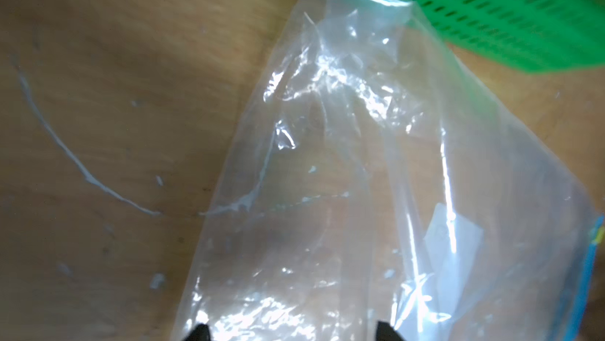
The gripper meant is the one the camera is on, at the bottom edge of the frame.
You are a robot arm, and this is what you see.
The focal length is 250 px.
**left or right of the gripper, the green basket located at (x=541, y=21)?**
right

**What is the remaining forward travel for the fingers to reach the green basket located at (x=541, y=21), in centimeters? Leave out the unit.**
8.3

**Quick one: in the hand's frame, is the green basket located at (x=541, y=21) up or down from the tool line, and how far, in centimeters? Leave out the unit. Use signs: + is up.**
10.5

